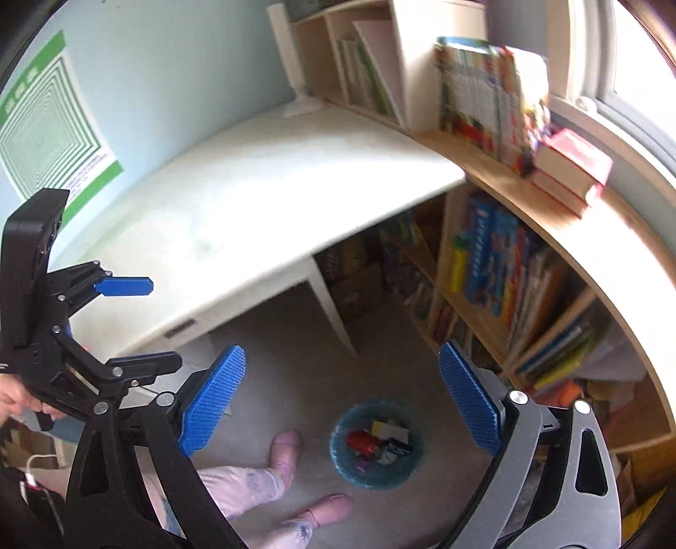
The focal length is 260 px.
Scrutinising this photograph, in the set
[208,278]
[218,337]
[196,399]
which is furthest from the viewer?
[218,337]

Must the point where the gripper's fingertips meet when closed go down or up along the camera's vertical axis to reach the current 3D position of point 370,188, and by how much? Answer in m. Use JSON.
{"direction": "up", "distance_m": 0.151}

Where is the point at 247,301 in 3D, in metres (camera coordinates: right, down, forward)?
(-0.177, 0.051, 0.464)

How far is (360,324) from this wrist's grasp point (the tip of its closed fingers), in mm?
929

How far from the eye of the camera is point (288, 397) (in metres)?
0.906

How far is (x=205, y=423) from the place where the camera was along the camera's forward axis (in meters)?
0.073

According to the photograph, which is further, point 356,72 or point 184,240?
point 356,72

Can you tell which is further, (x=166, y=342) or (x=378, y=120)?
(x=378, y=120)

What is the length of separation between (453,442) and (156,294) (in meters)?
0.939

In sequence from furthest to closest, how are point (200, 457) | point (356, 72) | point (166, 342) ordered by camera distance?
point (200, 457)
point (356, 72)
point (166, 342)

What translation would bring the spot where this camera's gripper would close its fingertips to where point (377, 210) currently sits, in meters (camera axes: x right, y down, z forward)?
(0.042, -0.115, 0.176)

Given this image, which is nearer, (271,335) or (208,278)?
(208,278)

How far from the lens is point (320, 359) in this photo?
982mm

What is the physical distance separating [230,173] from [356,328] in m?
0.768

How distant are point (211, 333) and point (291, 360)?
459mm

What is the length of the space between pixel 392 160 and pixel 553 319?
0.416m

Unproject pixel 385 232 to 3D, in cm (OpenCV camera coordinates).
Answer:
(14.3, -13.8, 82.4)

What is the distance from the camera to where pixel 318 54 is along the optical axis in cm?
61.9

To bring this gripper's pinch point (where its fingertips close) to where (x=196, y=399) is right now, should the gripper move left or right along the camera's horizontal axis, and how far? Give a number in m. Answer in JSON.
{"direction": "left", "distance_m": 0.051}

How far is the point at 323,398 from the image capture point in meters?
0.887

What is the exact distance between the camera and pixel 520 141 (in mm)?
281

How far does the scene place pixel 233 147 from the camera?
54.8 cm

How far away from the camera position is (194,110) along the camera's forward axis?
0.602m

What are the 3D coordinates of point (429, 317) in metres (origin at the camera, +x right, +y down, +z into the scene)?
(0.285, 0.137, 0.792)

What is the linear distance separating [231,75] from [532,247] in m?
0.923

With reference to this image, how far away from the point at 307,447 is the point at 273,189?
0.857 metres

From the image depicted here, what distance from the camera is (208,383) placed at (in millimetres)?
80
